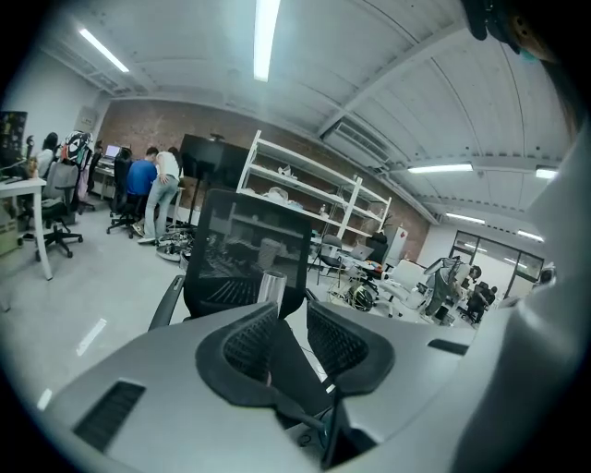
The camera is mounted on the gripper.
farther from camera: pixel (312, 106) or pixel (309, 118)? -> pixel (309, 118)
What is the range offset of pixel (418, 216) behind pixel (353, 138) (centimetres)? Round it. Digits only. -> 206
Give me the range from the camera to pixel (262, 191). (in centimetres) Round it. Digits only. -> 279
